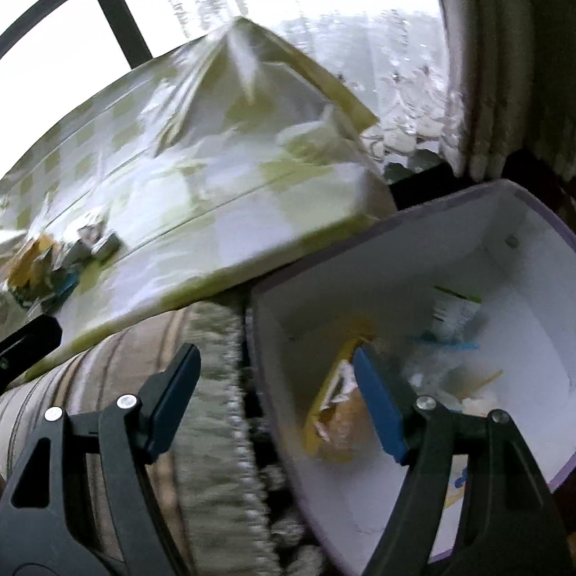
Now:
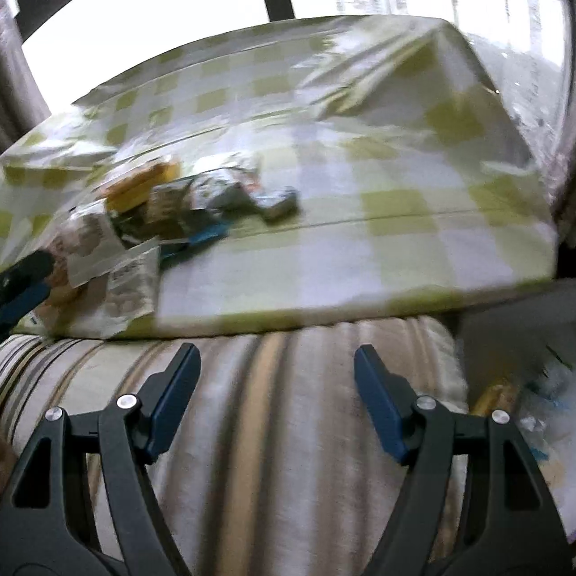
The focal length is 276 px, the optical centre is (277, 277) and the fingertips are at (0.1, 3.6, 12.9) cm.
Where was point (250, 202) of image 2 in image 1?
[89, 252]
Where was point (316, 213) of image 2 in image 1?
[131, 244]
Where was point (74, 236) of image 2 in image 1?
out of view
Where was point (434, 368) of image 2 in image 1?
[176, 345]
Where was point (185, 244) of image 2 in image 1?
[54, 297]
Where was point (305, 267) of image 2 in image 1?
[117, 290]
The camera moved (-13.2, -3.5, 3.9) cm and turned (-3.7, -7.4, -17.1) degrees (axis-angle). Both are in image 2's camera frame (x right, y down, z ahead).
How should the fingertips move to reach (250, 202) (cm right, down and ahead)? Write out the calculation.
Same point in image 1: (89, 252)
Lens distortion: too large to triangulate
Depth by eye ≈ 24.2 cm
Right of the camera ≈ -2.5 cm
Down from the camera ≈ -6.8 cm
From the fingertips = (right, down, depth) - fingertips = (-2.5, -6.8, 24.2) - (0.1, 3.6, 12.9) = (-2.6, -10.4, 11.3) cm
Between the fingers? no
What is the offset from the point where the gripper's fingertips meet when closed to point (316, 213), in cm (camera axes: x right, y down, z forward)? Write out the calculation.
Same point in image 1: (131, 244)
Lens distortion: too large to triangulate
Depth by eye ≈ 22.8 cm
Right of the camera = (x - centre x) * depth / focal length = (316 - 277) * 22.8 / 276 = 3.2 cm
Down from the camera = (y - centre y) * depth / focal length = (213 - 277) * 22.8 / 276 = -5.3 cm
From the fingertips = (right, down, depth) - fingertips = (3.2, -5.3, 22.8) - (0.1, 3.6, 12.9) = (3.1, -8.9, 9.9) cm
Between the fingers? no
